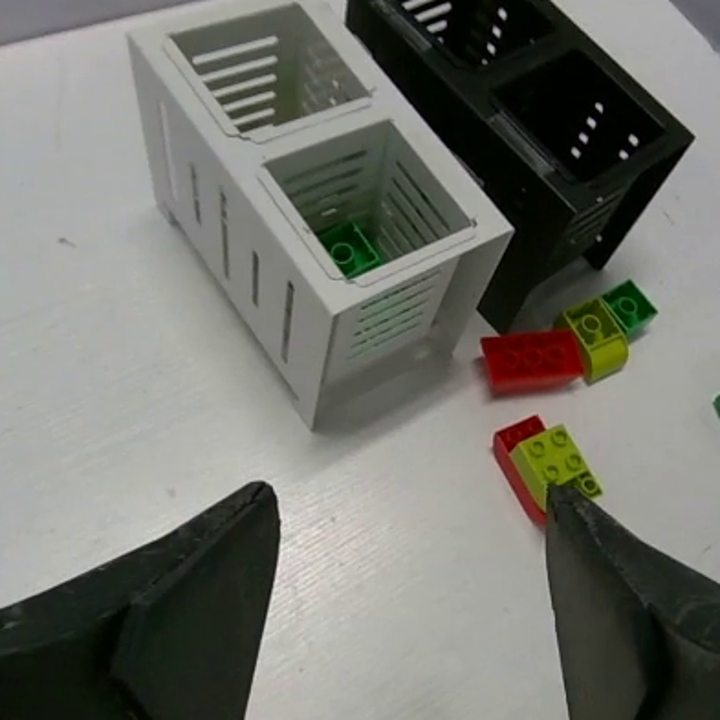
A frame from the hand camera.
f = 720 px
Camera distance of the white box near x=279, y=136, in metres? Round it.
0.34 m.
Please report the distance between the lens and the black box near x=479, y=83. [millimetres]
The depth is 391 mm.
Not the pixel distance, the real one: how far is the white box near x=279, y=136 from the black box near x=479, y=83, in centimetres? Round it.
Just about 12 cm.
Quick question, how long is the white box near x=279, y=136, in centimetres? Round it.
I make the white box near x=279, y=136 about 23 cm.
